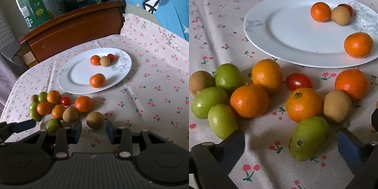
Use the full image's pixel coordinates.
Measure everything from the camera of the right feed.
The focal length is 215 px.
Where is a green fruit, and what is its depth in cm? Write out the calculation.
Position in the image: (309, 137)
Opposite edges: (298, 161), (320, 116)
Apparent size = √((320 − 298)² + (161 − 116)²) = 50 px
Actual size ≈ 3.7 cm
Depth = focal length × actual size / apparent size = 215 × 3.7 / 50 = 15.9 cm
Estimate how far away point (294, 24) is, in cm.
29.7
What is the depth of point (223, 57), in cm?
24.9
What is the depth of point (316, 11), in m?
0.292
